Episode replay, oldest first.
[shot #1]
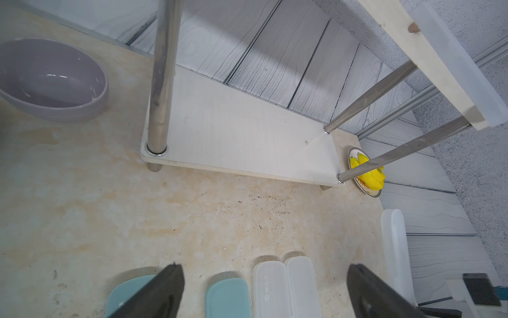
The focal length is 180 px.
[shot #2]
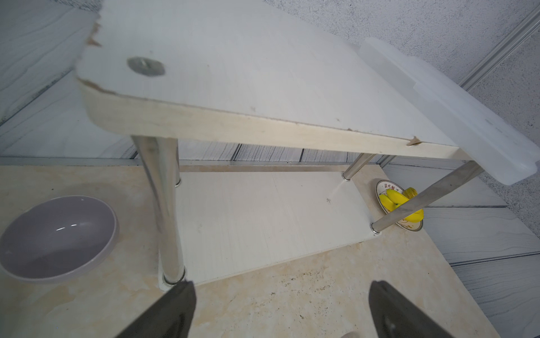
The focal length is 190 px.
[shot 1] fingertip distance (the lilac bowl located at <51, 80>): 40 cm
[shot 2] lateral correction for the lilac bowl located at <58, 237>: left by 32 cm
